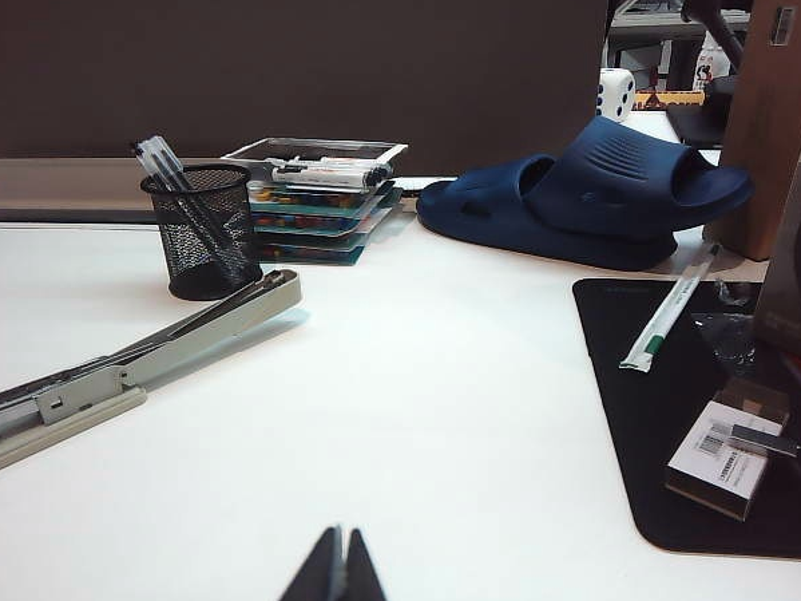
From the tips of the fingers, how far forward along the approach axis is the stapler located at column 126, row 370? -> About 10 in
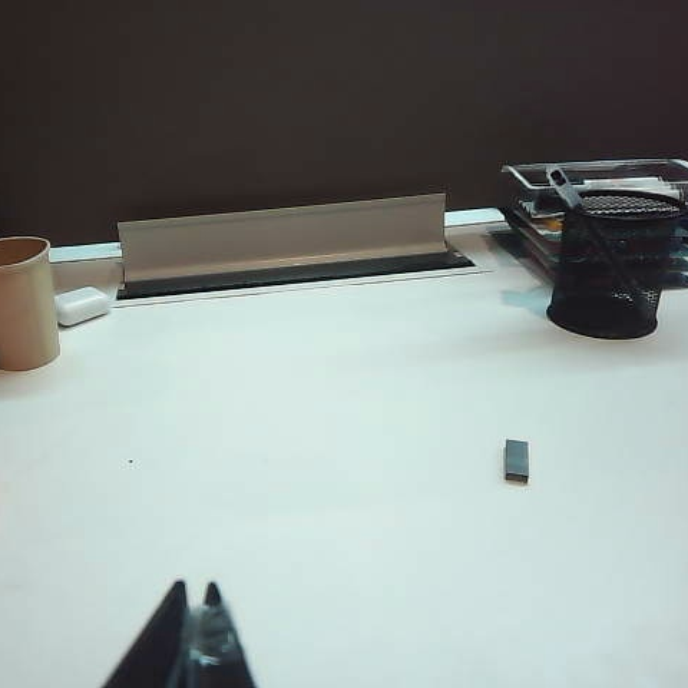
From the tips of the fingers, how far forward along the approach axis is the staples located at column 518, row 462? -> About 9 in
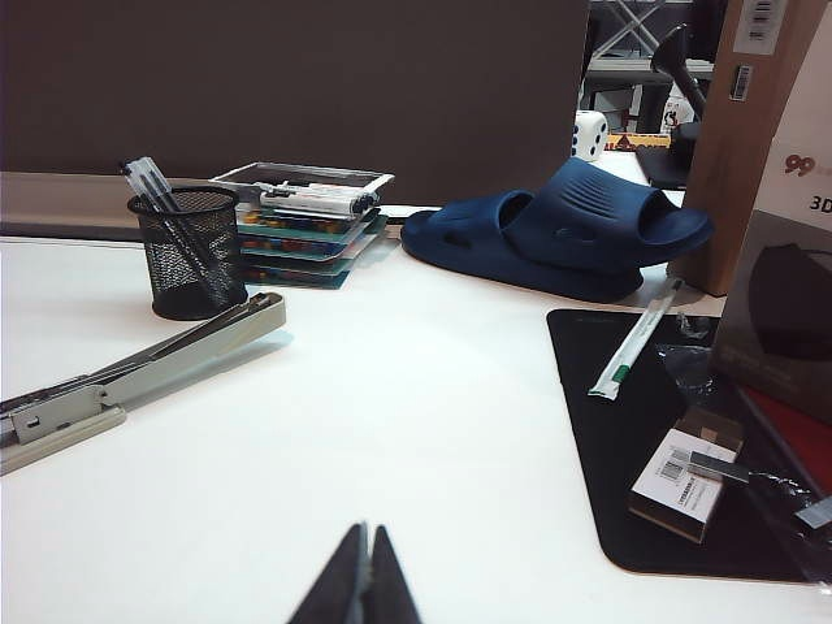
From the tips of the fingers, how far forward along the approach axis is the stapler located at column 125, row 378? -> About 10 in
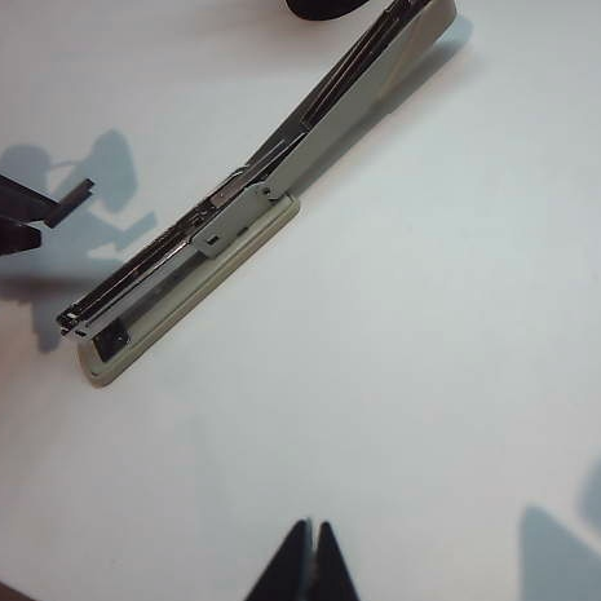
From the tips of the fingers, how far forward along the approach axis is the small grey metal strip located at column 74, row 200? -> About 11 in
